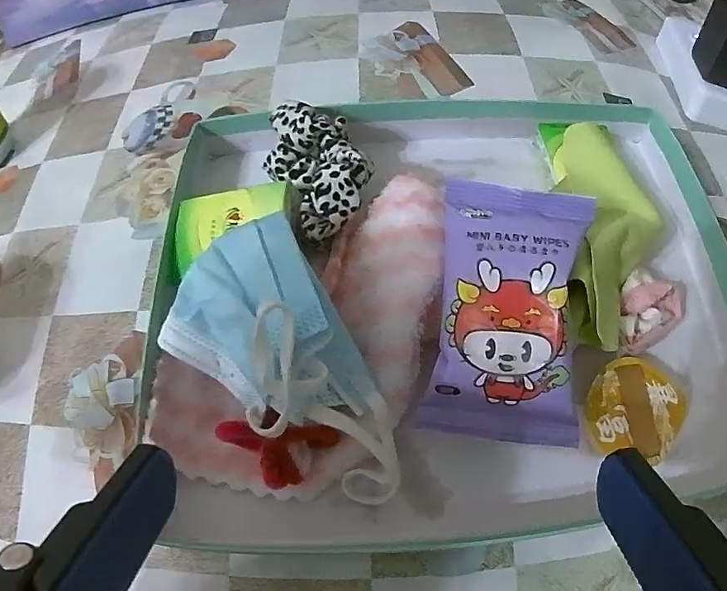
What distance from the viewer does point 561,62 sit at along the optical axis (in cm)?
34.6

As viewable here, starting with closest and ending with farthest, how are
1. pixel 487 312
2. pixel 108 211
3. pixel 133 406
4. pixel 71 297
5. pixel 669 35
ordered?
1. pixel 487 312
2. pixel 133 406
3. pixel 71 297
4. pixel 108 211
5. pixel 669 35

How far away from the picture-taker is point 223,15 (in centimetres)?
40.5

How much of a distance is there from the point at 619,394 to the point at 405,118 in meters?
0.197

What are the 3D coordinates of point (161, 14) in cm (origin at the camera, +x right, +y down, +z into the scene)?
(-20.4, -28.0, 42.4)

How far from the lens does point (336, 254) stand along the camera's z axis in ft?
0.778

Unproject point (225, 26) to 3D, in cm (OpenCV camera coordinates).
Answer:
(-12.3, -23.8, 39.3)

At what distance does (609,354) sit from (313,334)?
0.496ft

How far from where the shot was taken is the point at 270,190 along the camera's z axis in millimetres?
243

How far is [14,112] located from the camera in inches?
14.73

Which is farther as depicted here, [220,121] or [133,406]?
[220,121]

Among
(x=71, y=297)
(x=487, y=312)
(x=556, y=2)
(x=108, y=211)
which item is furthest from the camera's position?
(x=556, y=2)

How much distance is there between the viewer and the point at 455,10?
0.385 m

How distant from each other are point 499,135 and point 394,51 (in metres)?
0.119

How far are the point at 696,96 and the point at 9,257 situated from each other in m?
0.518

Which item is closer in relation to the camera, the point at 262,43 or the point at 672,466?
the point at 672,466

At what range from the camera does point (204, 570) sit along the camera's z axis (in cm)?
19.5

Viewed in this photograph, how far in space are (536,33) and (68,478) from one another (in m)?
0.454

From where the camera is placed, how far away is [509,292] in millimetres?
187

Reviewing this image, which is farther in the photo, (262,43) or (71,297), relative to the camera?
(262,43)

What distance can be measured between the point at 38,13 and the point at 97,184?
317mm

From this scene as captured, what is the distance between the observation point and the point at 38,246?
0.291m

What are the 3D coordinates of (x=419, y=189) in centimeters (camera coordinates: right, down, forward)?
(2.5, -4.8, 22.6)
